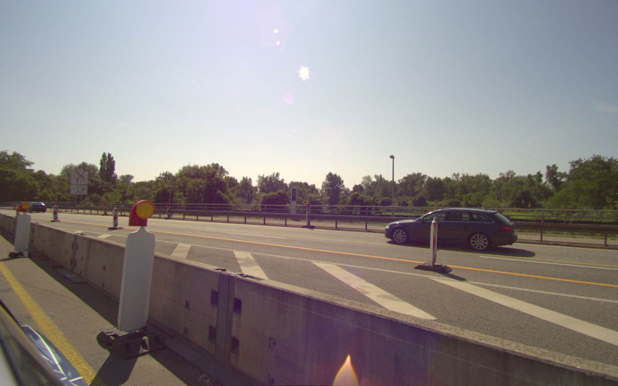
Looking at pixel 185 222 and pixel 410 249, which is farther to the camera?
pixel 185 222

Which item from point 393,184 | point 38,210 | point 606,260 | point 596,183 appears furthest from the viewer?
point 596,183

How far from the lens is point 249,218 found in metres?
28.5

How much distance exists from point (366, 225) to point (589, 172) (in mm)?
84368

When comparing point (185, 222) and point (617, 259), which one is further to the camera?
point (185, 222)

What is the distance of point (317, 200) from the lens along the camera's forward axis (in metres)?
26.8

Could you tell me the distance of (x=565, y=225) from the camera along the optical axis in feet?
41.0

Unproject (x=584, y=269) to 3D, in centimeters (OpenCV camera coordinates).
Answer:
(718, 193, 824)

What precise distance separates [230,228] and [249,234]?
10.9 feet

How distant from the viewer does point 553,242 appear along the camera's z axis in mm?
9864

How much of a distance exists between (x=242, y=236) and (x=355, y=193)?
1108 cm

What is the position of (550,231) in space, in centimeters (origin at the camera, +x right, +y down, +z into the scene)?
(760, 120, 992)

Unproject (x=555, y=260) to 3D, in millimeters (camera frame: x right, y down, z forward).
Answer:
(7245, 1926, 9256)

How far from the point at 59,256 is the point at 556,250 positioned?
15106 millimetres

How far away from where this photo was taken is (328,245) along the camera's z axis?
40.8 ft

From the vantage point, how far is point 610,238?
13.4 m

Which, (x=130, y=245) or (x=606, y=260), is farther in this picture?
(x=130, y=245)

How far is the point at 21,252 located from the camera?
370 inches

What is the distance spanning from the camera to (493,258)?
9.59 metres

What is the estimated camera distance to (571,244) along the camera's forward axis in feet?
40.1

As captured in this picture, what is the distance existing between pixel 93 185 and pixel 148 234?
57042mm

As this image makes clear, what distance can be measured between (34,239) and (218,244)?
19.3ft

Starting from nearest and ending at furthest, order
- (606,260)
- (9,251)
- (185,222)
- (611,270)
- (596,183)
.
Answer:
(611,270) < (606,260) < (9,251) < (185,222) < (596,183)
